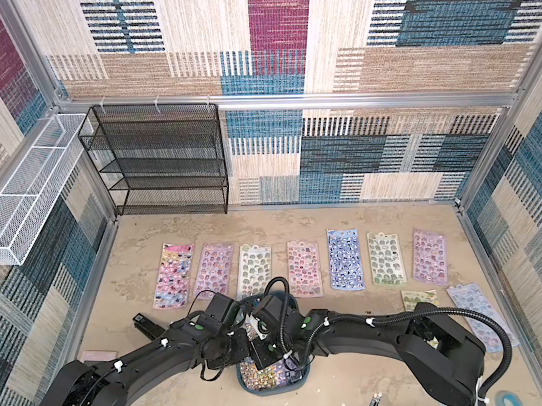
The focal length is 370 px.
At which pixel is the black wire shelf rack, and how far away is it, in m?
(148, 158), 1.121 m
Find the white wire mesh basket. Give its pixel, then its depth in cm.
(11, 226), 72.8 cm
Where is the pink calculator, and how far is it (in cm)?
(86, 354), 90.0 cm
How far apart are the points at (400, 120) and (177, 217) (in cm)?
74.5
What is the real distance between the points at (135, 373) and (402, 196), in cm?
104.3
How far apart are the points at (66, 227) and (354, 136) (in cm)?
85.2
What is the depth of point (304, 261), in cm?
108.6
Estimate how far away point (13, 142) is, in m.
0.810
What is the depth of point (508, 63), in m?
0.908
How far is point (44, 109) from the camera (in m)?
0.923
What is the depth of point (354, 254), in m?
1.097
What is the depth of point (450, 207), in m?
1.240
